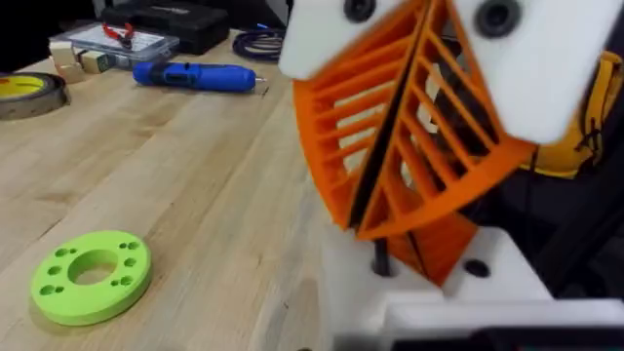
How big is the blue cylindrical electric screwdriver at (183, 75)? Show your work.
Real size ≈ 22.6 cm
Opposite edges: (132, 73), (262, 79)
Apparent size = √((262 - 132)² + (79 - 73)²) = 130 px
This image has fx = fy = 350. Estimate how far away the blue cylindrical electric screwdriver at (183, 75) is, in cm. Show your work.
Distance = focal length × real size / apparent size = 350 × 22.6 / 130 = 60.8 cm
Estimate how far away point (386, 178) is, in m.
0.132
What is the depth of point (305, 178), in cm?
46.1
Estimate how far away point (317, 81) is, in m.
0.146
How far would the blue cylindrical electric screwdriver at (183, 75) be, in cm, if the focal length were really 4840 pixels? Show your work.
Distance = focal length × real size / apparent size = 4840 × 22.6 / 130 = 841.4 cm
